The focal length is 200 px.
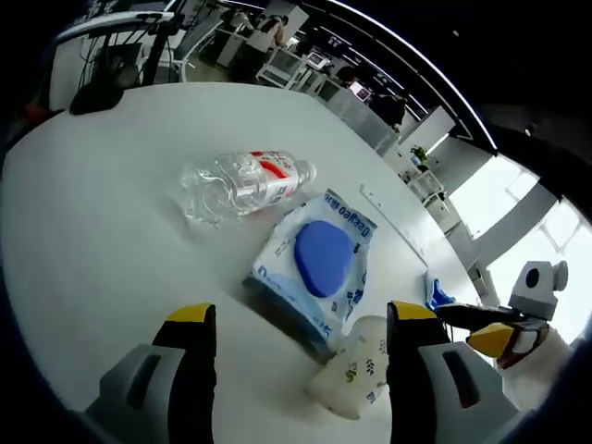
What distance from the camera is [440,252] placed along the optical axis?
642mm

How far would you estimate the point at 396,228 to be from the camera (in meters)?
0.440

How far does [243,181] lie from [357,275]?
0.177m

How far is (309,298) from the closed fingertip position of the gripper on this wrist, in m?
0.058

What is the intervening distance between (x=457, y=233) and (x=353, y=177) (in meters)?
1.238

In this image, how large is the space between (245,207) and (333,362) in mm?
152

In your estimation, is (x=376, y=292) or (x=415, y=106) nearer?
(x=376, y=292)

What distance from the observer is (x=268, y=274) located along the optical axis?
0.155m

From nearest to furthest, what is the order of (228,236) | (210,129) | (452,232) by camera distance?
(228,236), (210,129), (452,232)

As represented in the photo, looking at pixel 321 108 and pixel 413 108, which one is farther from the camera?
pixel 413 108

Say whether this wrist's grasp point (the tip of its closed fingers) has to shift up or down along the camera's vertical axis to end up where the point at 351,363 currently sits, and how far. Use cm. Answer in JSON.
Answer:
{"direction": "down", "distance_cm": 5.5}

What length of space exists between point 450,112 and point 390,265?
5599 millimetres

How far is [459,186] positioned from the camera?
3.204 metres

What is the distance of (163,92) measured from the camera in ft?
0.747

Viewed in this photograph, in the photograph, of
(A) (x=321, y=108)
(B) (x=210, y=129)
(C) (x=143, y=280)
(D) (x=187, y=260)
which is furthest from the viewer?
(A) (x=321, y=108)

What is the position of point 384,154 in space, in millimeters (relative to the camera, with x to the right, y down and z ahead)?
(463, -365, 991)

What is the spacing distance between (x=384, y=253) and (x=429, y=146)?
17.810ft

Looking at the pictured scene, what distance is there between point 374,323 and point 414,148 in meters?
3.799

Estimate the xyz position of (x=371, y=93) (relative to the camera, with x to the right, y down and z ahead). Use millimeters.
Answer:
(1137, -2068, 2582)

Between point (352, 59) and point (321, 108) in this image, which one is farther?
point (352, 59)

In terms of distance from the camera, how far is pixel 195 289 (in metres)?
0.127

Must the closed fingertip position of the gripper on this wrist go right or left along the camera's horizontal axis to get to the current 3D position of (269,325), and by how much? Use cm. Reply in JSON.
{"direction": "left", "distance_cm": 2.5}

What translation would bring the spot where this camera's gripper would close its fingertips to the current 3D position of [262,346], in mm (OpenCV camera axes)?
(-29, 50, 5)

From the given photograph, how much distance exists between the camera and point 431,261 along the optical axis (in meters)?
0.495

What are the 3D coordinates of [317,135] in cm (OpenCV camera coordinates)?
(4.1, -22.6, 49.0)

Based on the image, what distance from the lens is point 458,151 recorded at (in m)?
3.763

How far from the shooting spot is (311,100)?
79.5 cm
